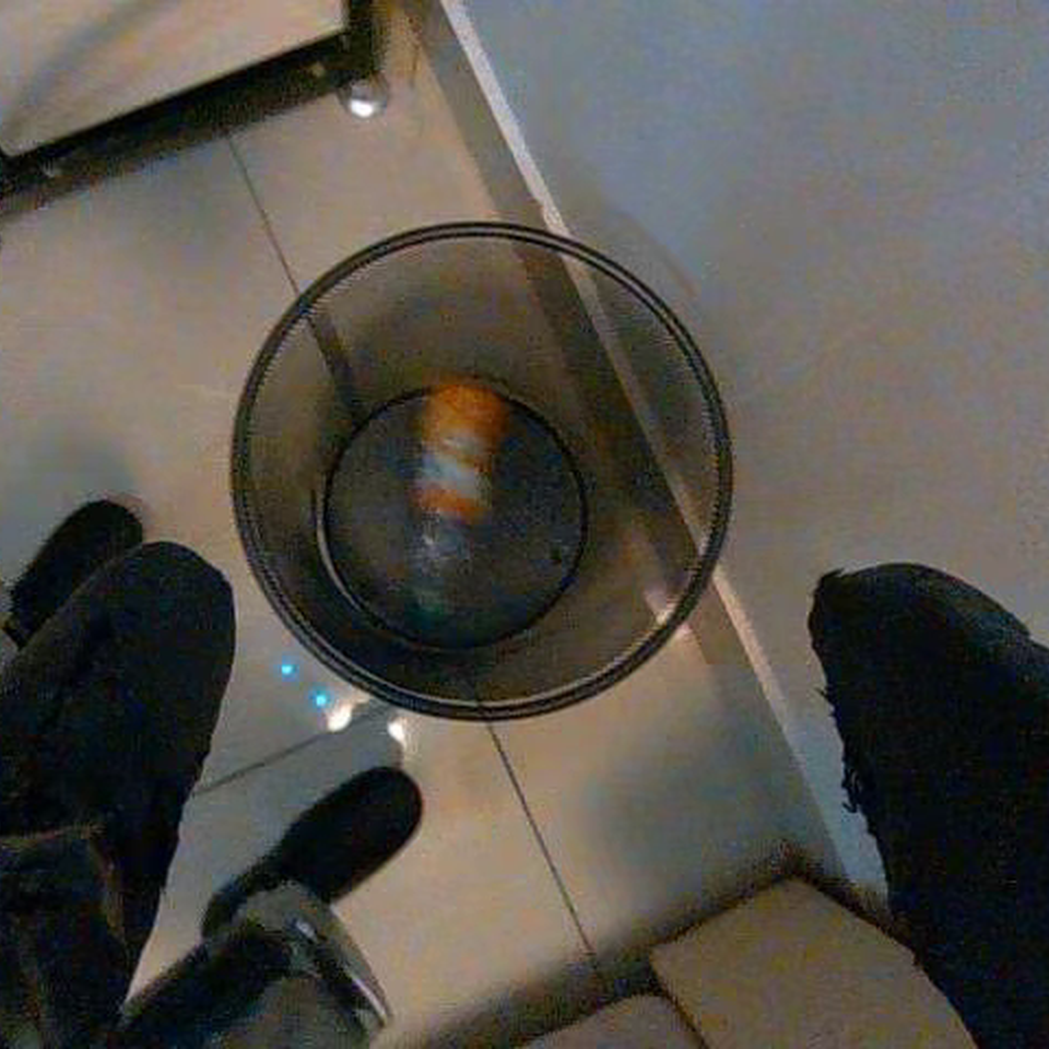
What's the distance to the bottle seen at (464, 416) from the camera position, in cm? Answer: 65.6
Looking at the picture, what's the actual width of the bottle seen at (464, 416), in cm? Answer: 5.3
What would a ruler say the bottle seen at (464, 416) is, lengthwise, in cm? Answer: 18.1
